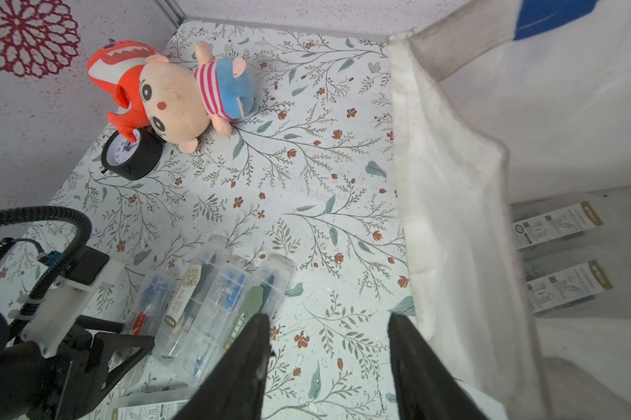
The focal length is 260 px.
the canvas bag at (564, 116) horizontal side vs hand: right
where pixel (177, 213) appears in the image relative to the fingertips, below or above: above
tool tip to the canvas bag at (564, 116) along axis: 5.9 in
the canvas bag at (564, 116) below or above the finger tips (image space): above
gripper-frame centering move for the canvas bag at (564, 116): 7.4 in right / 1.5 in up
